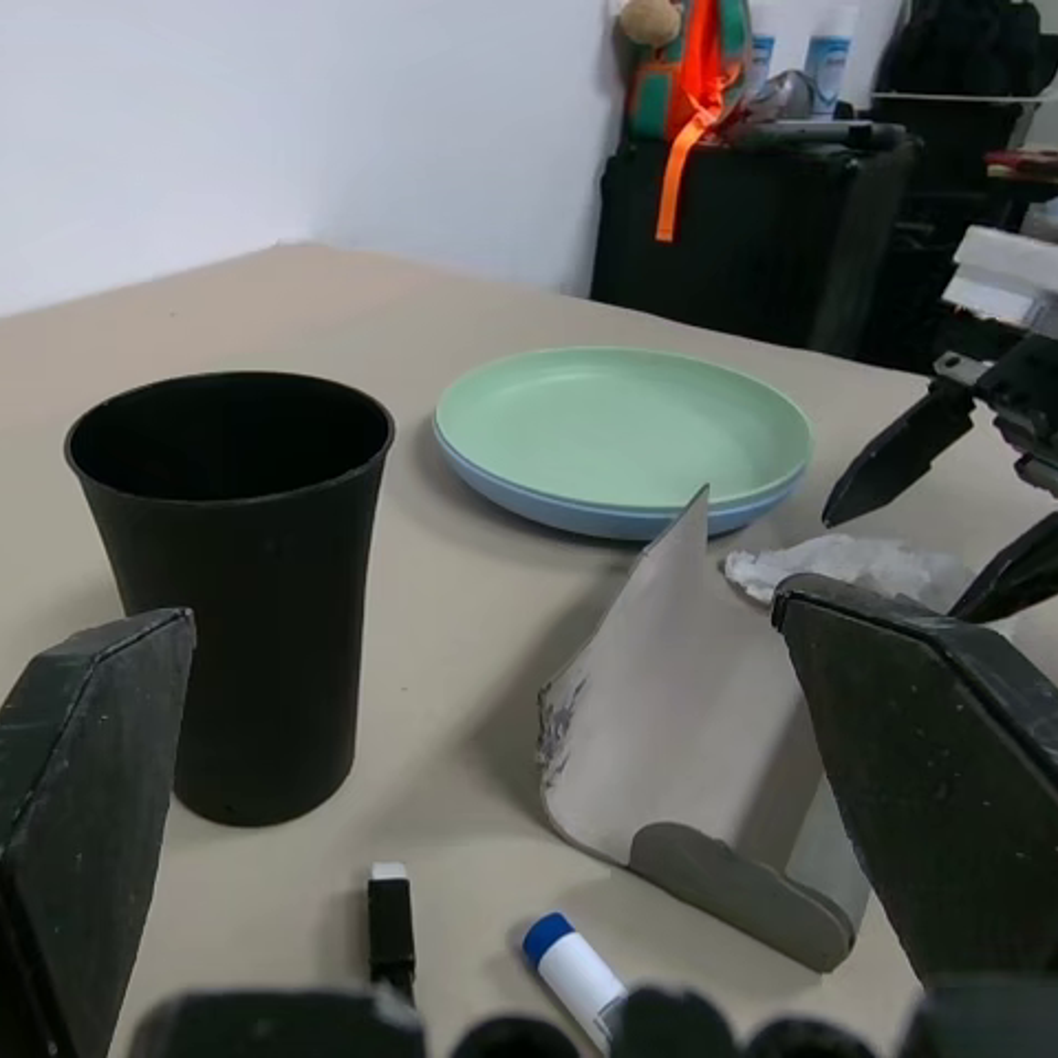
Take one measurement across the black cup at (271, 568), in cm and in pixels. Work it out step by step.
Actual size ≈ 12.9 cm
Edge pixels: (209, 375), (341, 781)
Size in the image = sqrt((341 - 209)^2 + (781 - 375)^2) = 427 px
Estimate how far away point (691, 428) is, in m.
0.483
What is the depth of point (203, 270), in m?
0.758
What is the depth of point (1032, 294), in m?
0.283
